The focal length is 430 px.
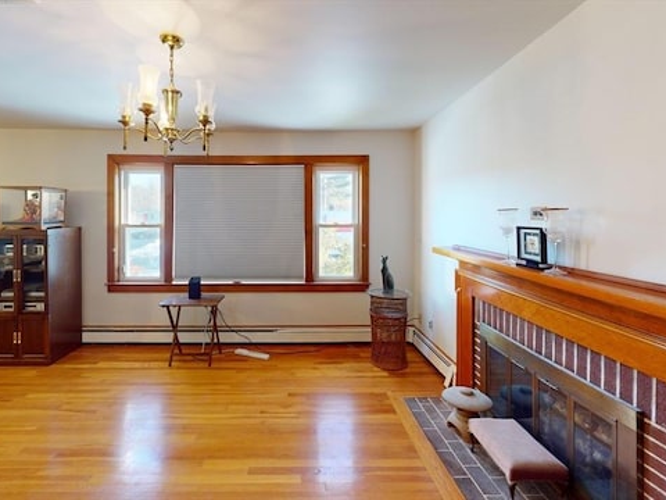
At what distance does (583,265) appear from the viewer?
2112mm

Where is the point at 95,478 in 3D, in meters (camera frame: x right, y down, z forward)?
(-1.33, 1.28, 2.29)

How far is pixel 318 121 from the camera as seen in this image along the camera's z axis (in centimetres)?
432

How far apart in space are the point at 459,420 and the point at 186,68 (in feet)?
9.69

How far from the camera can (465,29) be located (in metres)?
2.38

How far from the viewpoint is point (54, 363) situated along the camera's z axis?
4.07 m

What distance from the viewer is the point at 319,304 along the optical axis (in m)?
4.93

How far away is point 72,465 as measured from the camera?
240cm

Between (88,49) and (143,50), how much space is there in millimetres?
332

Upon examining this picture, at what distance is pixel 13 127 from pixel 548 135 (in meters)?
5.08

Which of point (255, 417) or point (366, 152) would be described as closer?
point (255, 417)

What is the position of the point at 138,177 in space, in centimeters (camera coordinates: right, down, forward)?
(-226, -84, 476)

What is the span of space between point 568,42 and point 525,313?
140 cm

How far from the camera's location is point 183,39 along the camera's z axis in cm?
234

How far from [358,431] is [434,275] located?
1.88 m

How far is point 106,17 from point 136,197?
295 cm

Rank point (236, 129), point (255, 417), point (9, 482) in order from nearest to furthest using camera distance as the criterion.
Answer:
point (9, 482) < point (255, 417) < point (236, 129)

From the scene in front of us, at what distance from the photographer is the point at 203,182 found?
15.6 ft

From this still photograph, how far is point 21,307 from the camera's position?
3998 mm

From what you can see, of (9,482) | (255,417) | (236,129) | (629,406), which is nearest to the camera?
(629,406)

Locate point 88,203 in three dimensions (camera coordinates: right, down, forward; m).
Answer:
(-2.78, -0.53, 4.63)

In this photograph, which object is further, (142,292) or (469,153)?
(142,292)
